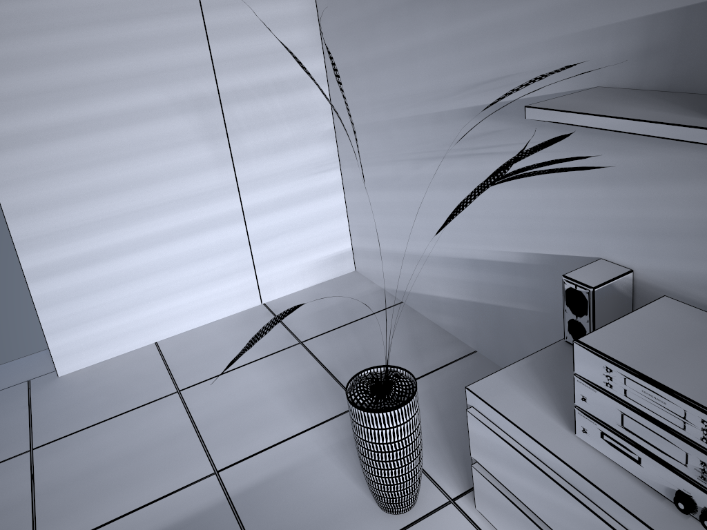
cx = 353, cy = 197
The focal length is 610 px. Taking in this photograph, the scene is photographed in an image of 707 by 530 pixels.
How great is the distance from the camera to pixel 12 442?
8.32 ft

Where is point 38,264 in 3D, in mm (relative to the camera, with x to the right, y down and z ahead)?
(-1460, 312, 2818)

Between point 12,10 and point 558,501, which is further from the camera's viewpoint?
point 12,10

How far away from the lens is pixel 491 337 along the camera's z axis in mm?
2573

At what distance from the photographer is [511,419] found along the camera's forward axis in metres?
1.60

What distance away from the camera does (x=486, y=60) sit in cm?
214

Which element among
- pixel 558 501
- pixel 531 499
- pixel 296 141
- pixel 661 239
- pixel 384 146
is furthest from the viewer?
pixel 296 141

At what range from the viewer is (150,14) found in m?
2.82

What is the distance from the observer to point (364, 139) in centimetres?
311

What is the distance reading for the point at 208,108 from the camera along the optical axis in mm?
3038

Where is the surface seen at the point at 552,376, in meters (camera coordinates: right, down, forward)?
(0.57, 0.52, 1.75)

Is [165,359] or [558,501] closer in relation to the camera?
[558,501]

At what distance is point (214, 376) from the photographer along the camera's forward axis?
110 inches

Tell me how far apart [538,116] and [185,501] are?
172cm

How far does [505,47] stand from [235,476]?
5.80 feet

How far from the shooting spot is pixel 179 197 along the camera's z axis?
3.07m

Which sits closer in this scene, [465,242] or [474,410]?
[474,410]

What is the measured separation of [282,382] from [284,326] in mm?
496

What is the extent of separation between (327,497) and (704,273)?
1.36 m

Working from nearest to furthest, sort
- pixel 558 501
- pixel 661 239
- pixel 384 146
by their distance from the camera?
pixel 558 501 < pixel 661 239 < pixel 384 146

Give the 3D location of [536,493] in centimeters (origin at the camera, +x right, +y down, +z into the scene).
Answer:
(46, 75, 154)

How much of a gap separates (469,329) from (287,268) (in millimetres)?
1171

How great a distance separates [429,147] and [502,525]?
1.44 meters
